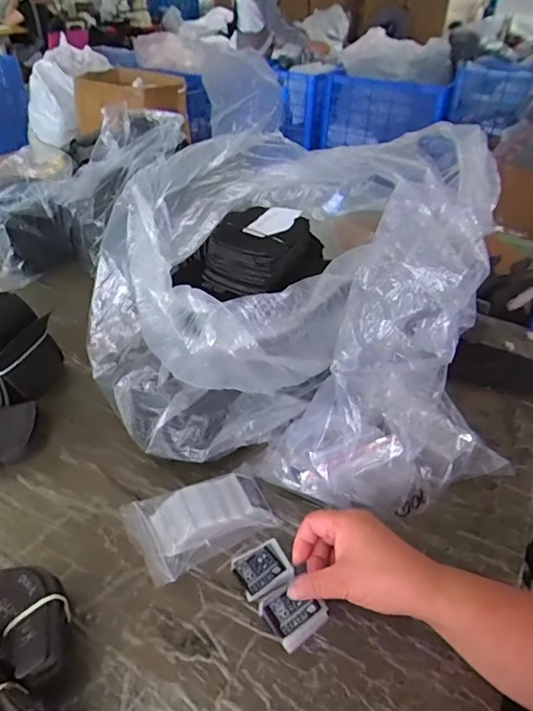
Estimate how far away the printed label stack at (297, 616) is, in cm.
41.2
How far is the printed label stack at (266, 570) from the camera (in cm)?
44.0
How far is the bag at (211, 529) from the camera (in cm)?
47.6
